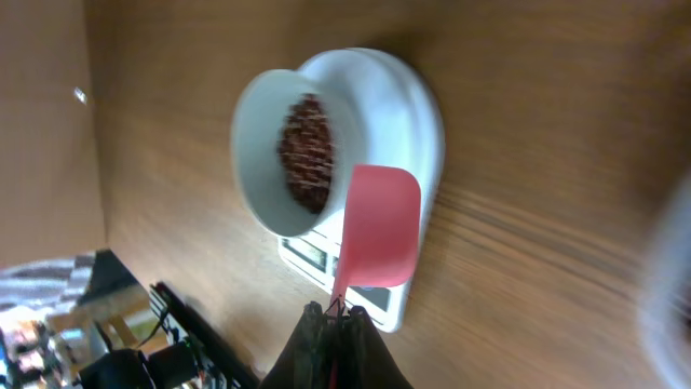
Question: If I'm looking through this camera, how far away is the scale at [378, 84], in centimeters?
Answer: Roughly 24.2 centimeters

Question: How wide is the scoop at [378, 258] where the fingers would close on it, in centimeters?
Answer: Roughly 2.5 centimeters

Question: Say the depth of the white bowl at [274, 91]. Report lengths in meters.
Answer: Roughly 0.272 meters

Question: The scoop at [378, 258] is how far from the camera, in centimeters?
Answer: Roughly 11.4 centimeters

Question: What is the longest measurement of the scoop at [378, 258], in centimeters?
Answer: Roughly 4.2 centimeters

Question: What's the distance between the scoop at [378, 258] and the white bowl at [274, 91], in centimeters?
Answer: Roughly 19.8 centimeters

